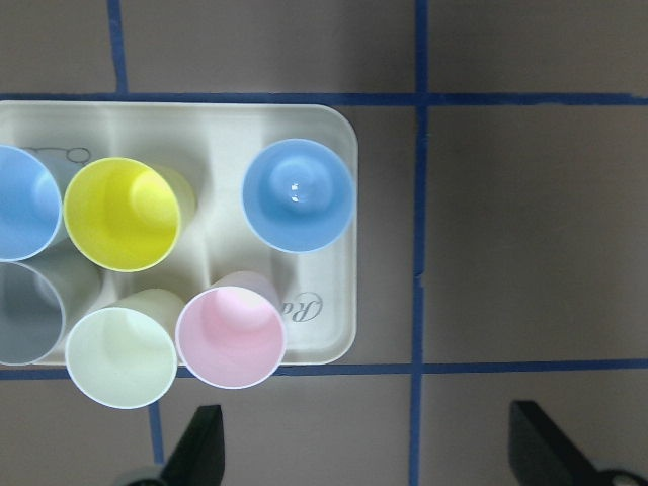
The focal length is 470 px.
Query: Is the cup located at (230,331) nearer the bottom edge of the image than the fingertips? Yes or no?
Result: No.
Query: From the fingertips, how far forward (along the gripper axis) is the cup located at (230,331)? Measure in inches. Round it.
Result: I'd say 8 in.
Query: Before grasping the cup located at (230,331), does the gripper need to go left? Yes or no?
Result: Yes.
